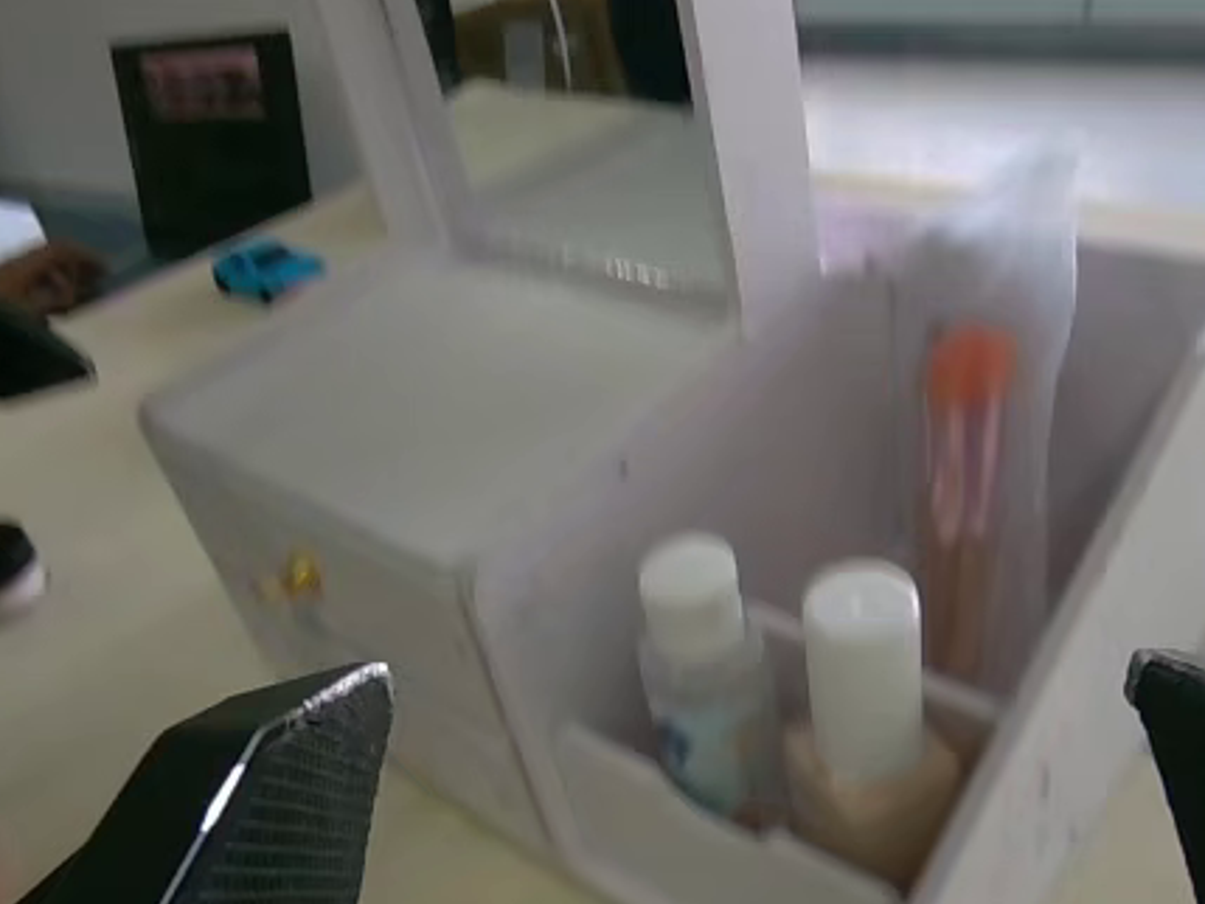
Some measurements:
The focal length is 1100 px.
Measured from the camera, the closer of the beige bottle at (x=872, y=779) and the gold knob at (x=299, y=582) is the beige bottle.
